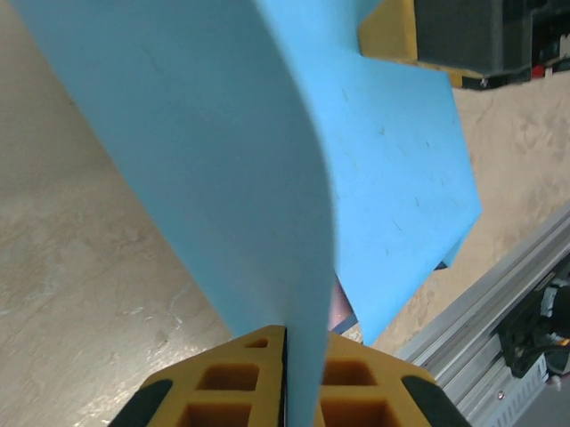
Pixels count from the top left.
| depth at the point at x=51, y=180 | 18 cm |
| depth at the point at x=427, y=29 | 15 cm |
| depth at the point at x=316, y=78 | 17 cm |
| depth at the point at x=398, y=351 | 30 cm |
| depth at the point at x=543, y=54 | 16 cm |
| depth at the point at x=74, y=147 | 18 cm |
